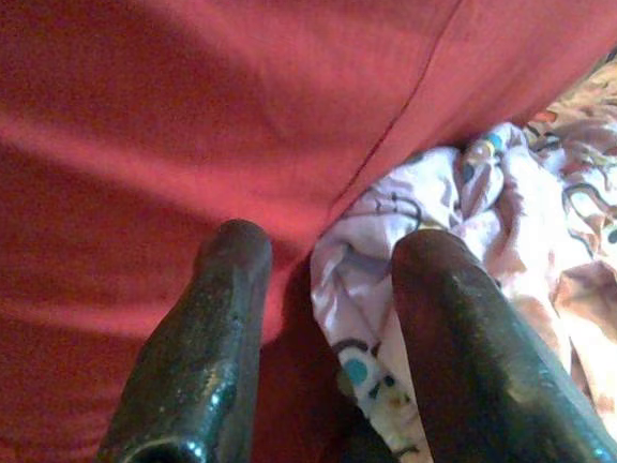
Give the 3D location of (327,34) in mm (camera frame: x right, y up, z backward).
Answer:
(7, 75, -165)

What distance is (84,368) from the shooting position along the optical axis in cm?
23.6

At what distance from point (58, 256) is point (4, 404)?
134mm

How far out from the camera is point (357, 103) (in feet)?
0.727

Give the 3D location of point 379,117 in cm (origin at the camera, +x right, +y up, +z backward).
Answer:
(4.1, 6.7, -25.4)

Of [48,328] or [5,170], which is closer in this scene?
[5,170]

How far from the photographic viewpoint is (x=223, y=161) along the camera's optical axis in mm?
179

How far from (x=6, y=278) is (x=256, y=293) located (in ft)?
0.439

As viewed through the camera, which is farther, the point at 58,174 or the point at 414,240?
the point at 58,174

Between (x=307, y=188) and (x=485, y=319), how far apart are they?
0.207 m

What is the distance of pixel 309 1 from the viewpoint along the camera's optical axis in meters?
0.147

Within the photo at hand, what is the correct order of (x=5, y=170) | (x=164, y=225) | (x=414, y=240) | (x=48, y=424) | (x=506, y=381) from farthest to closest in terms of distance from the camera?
(x=48, y=424), (x=164, y=225), (x=5, y=170), (x=414, y=240), (x=506, y=381)

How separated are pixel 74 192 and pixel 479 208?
40.8 cm

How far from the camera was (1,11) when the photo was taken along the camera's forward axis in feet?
0.325

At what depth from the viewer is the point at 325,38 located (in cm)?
16.5

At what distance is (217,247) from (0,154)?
8.6cm

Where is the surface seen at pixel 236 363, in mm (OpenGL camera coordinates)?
(-10, -18, -60)

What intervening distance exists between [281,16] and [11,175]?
3.90 inches

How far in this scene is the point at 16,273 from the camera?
162 mm

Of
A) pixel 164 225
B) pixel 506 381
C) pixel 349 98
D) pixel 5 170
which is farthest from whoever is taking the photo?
pixel 349 98

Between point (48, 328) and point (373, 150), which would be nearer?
point (48, 328)

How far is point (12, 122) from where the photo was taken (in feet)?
0.391

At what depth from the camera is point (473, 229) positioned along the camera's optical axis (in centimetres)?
42.1
